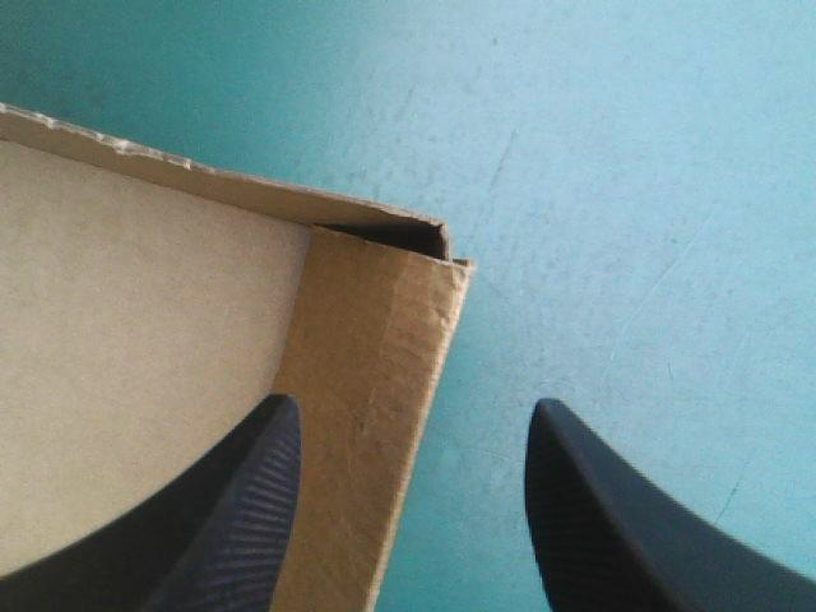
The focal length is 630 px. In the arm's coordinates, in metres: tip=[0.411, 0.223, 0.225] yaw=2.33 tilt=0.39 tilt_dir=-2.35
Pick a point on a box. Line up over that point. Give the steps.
Box: pixel (176, 290)
Going straight down, the gripper lands at: (413, 361)
Gap right in the image ≈ -0.095 m
Gap up in the image ≈ 0.028 m
Image right, in the arm's axes = (cos(yaw), sin(yaw)) = (cos(2.33), sin(2.33)) = (-0.688, 0.725)
Image up, in the arm's axes = (-sin(yaw), cos(yaw)) = (-0.725, -0.688)
Move = gap right * image right + gap up * image up = -0.095 * (-0.688, 0.725) + 0.028 * (-0.725, -0.688) = (0.045, -0.088) m
Target = tip + move = (0.411, 0.223) + (0.045, -0.088) = (0.456, 0.135) m
Distance to move = sqrt(0.045^2 + (-0.088)^2) = 0.099 m
Lined up already (within 0.02 m)? 0.099 >= 0.02, so no
